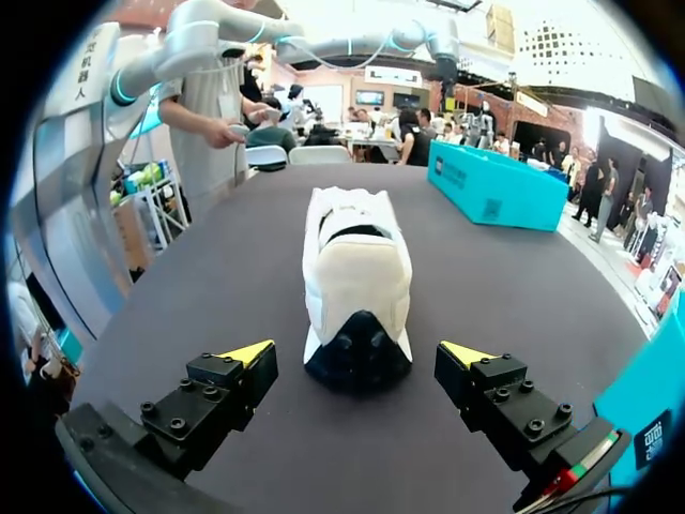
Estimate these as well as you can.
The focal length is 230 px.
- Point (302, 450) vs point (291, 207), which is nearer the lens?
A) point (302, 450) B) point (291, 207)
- A) point (302, 450)
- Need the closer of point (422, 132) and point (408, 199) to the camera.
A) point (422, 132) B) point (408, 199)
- B) point (408, 199)
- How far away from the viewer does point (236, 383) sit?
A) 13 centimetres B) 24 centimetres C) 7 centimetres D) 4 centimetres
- C) 7 centimetres
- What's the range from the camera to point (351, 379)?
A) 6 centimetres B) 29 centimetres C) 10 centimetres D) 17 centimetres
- D) 17 centimetres
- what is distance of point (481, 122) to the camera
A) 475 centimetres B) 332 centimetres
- B) 332 centimetres
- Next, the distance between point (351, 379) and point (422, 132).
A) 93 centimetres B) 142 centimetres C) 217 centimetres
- C) 217 centimetres
